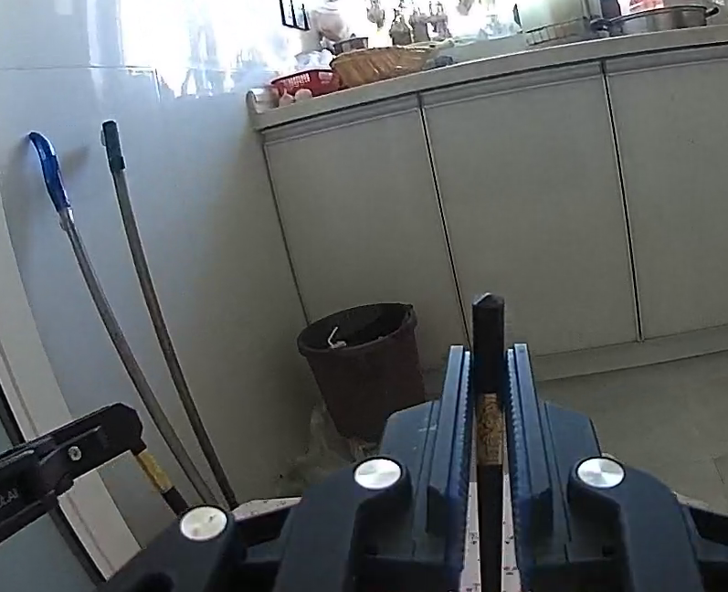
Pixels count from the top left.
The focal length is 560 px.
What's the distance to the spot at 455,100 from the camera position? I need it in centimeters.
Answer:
115.1
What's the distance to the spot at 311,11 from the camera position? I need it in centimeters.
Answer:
162.3
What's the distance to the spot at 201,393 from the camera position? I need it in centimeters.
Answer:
102.0
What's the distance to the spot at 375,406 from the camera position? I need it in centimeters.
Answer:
114.5
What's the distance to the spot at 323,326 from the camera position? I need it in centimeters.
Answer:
129.5
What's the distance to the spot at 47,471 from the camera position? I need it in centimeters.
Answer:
15.4
